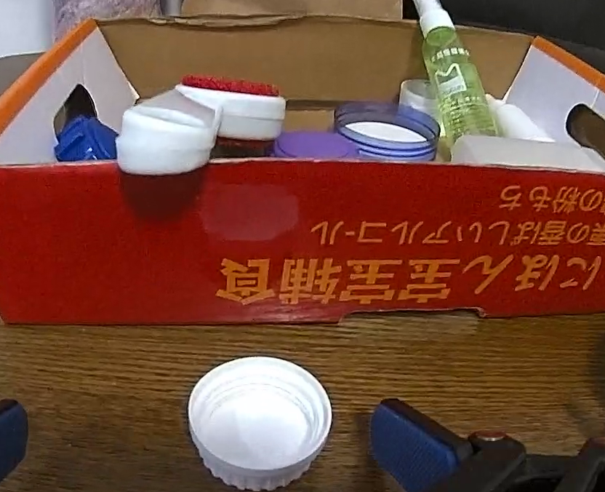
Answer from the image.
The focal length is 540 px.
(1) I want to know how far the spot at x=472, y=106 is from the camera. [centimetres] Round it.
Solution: 31
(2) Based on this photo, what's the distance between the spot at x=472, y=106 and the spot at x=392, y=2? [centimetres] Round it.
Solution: 19
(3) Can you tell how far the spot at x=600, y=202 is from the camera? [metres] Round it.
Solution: 0.18
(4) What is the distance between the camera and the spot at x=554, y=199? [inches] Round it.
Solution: 7
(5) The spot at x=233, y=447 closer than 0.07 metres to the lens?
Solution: no
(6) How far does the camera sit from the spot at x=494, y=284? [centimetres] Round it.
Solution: 20
